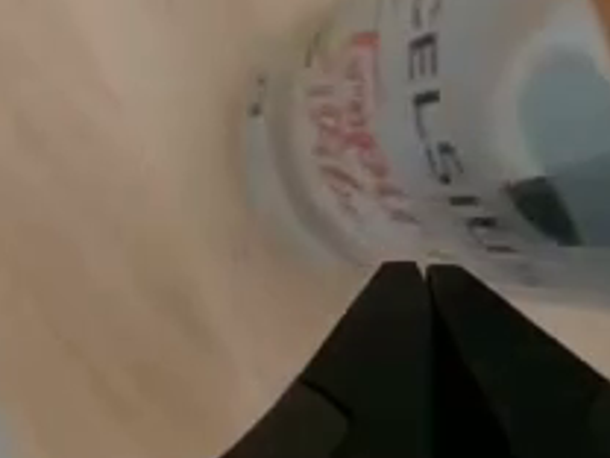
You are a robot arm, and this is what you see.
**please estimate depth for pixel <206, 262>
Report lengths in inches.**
7.5 in

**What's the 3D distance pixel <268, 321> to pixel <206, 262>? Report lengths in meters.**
0.017 m

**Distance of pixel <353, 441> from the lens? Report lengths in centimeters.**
6.7 cm

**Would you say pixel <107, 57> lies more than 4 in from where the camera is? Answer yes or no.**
yes

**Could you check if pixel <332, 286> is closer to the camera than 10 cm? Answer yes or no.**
no

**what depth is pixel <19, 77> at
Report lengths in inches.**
7.2 in

